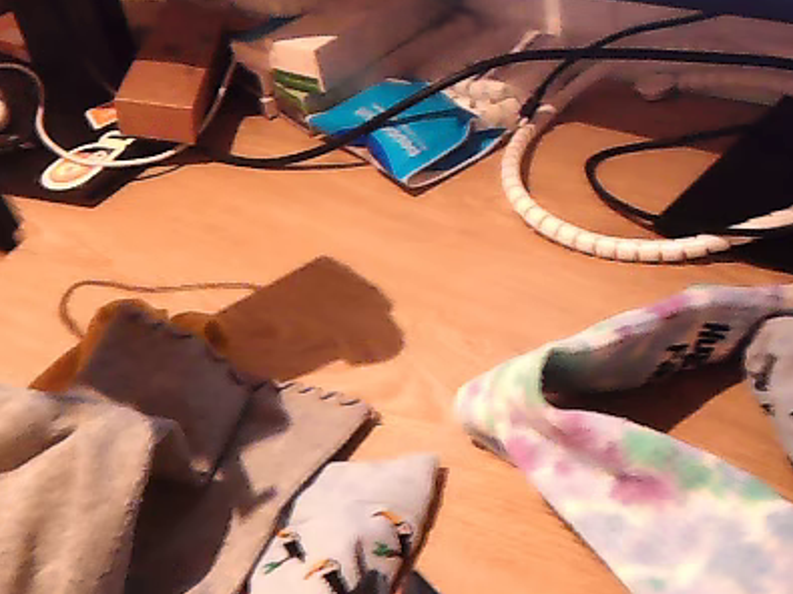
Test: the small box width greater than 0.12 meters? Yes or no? no
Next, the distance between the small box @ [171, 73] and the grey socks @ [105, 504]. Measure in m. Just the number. 0.406
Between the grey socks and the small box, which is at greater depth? small box
